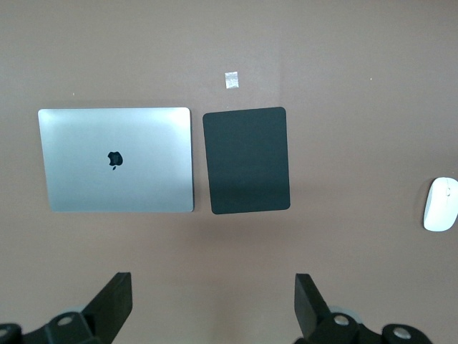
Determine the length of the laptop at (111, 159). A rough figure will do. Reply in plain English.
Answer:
At its longest, the laptop at (111, 159) measures roughly 30cm.
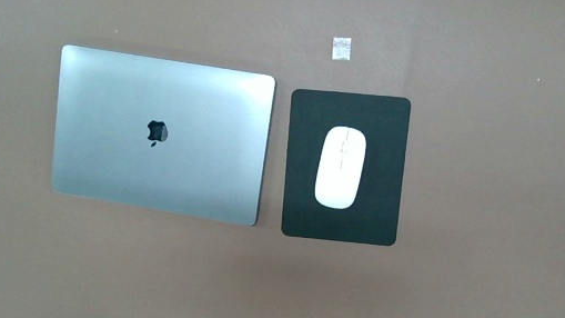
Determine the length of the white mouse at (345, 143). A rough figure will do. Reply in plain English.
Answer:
At its longest, the white mouse at (345, 143) measures roughly 11cm.
